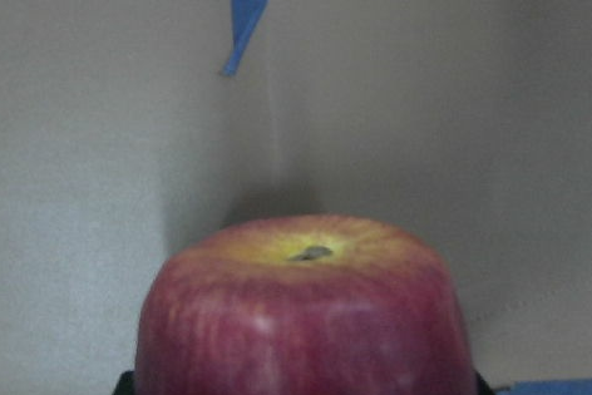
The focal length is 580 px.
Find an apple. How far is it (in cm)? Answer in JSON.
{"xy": [304, 350], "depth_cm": 12.3}
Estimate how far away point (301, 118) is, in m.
0.16
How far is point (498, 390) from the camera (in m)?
0.17
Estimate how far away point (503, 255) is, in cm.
16.6
